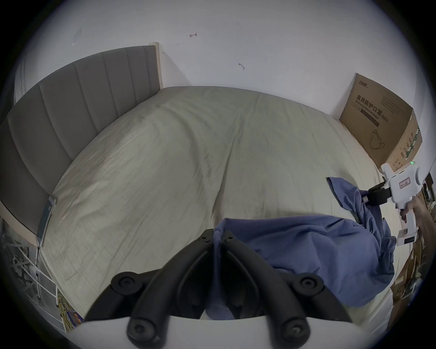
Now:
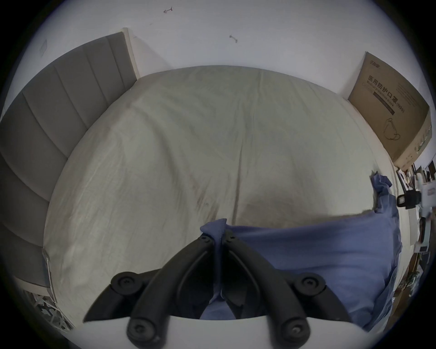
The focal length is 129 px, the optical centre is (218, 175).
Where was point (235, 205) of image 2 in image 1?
[228, 158]
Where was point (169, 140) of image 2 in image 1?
[190, 127]
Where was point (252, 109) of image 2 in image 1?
[247, 117]
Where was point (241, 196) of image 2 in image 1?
[232, 155]
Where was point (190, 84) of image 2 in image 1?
[205, 98]
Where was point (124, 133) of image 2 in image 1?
[157, 121]
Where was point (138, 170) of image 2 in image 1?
[169, 139]
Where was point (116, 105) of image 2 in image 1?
[146, 104]
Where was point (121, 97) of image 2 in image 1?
[149, 100]
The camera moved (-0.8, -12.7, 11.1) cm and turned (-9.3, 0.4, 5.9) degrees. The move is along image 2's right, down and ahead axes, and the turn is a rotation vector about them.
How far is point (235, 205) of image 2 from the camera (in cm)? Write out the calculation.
Match in image 1: (228, 158)
Lens distortion: small
With the camera's turn undone = (228, 158) rotated by (9.3, -0.4, -5.9) degrees = (224, 135)
Disparity in y = 135 - 205 = -70 px
Pixels from centre = 135 - 175 = -40 px
Depth = (focal length * move down - pixels from centre * move ahead) / disparity = (129 * (-12.7) - (-40) * 11.1) / (-70) = (-1638.3 - (-444)) / (-70) = -1194.3 / (-70) = 17.1 cm
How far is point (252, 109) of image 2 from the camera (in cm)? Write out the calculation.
Match in image 1: (247, 117)
Lens distortion: too large to triangulate
Estimated depth: about 28.5 cm
